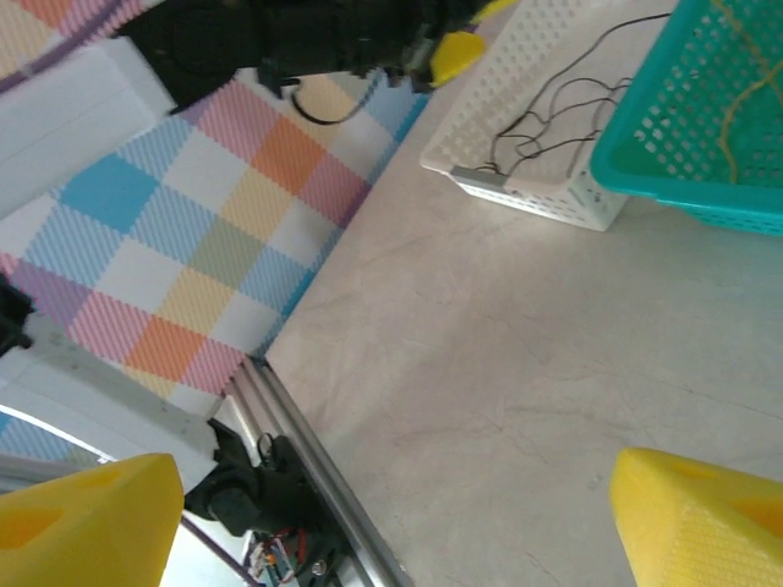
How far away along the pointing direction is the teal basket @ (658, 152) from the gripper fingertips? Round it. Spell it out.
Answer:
twenty-eight centimetres
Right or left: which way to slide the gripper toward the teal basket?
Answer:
right
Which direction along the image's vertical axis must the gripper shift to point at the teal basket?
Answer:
up
